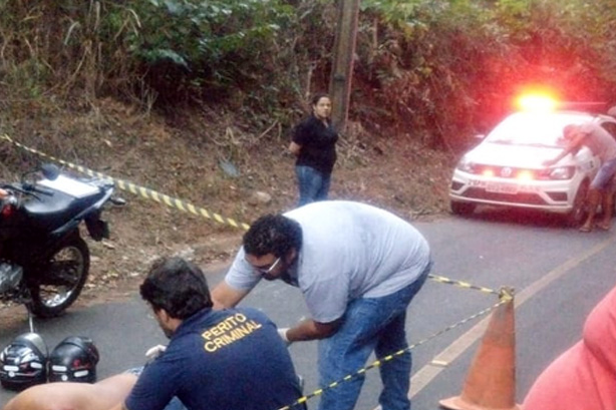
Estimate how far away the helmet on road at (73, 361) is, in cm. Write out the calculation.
Edges: (47, 359), (99, 359)
True span: about 30.6 cm
Span in the image = 99 - 47 = 52 px
Focal length: about 1060 px
Depth = focal length * true span / span in the image = 1060 * 30.6 / 52 = 623.8 cm
